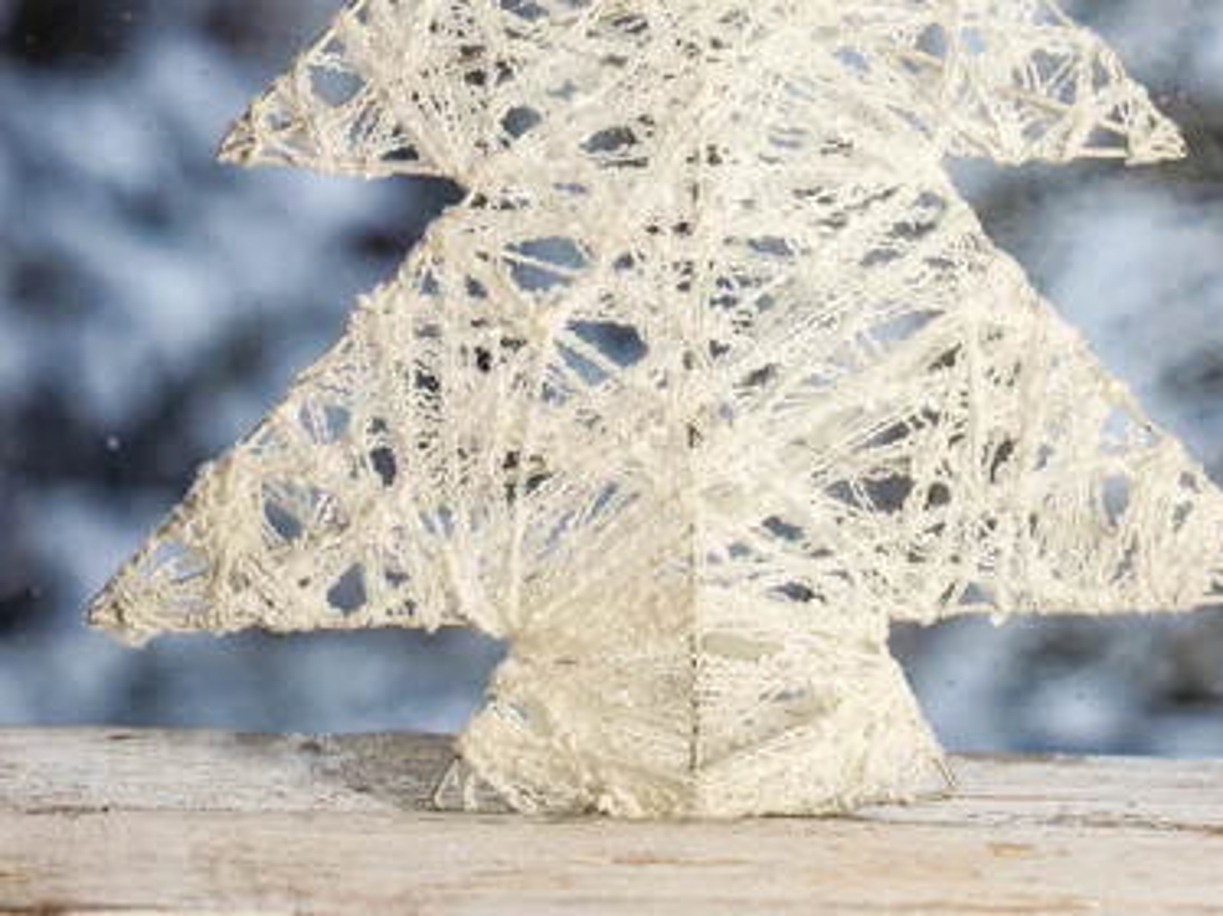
- Actual length of the ornament trunk base near <698, 737>, please. Use mm.
= 97
